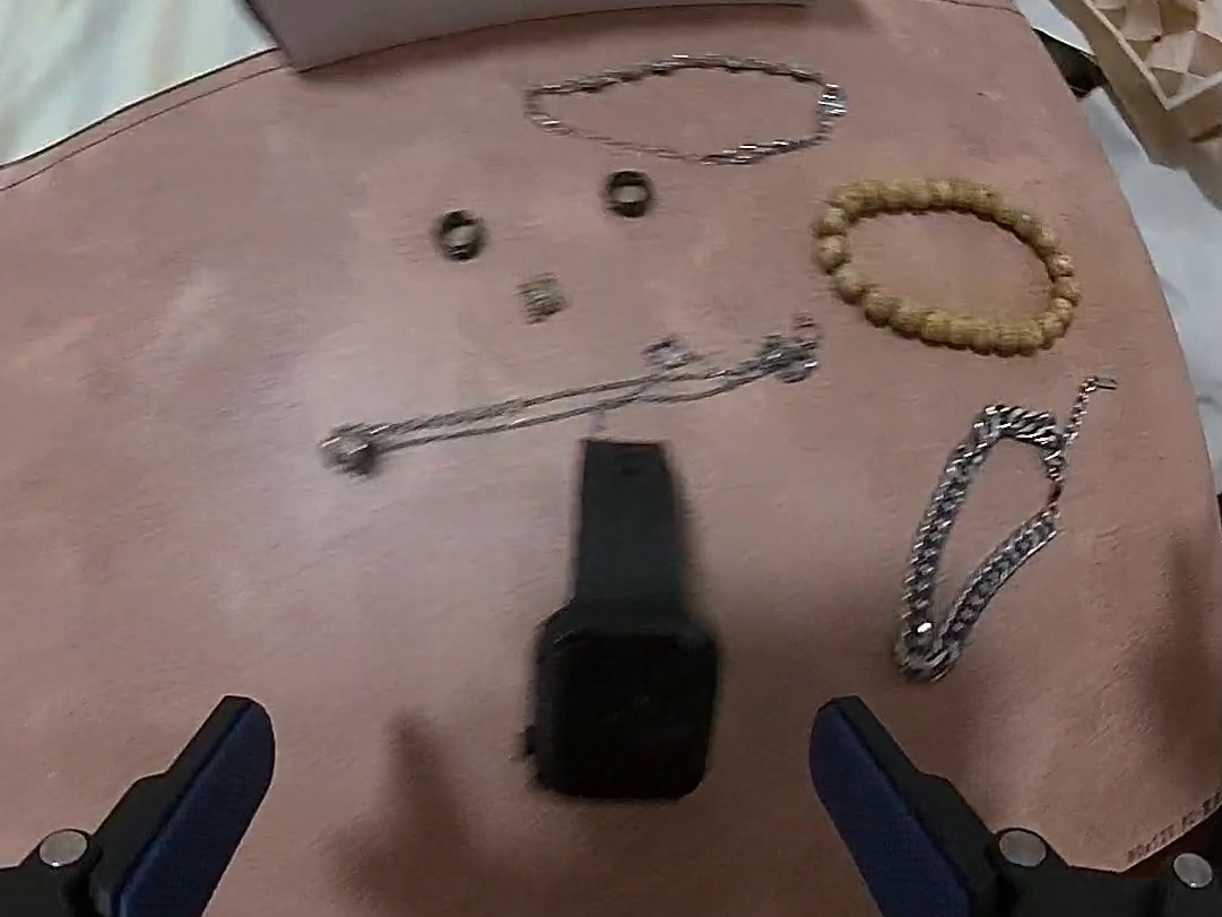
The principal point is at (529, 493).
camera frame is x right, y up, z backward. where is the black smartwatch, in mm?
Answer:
[14, -28, -114]
